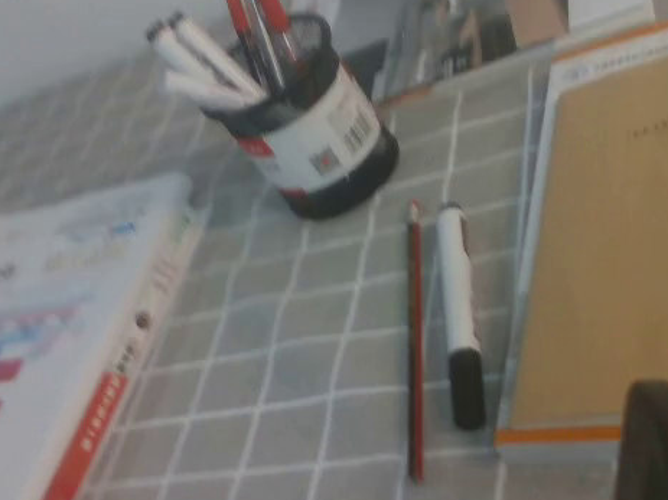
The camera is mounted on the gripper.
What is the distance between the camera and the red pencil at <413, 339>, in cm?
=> about 44.0 cm
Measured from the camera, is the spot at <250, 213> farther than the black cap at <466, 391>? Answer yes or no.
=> yes
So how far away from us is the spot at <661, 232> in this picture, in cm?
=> about 37.4 cm
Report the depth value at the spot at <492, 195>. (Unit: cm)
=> about 48.4 cm
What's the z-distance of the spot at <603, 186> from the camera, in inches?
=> about 16.1 in
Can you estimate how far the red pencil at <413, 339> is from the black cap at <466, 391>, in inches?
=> about 2.1 in
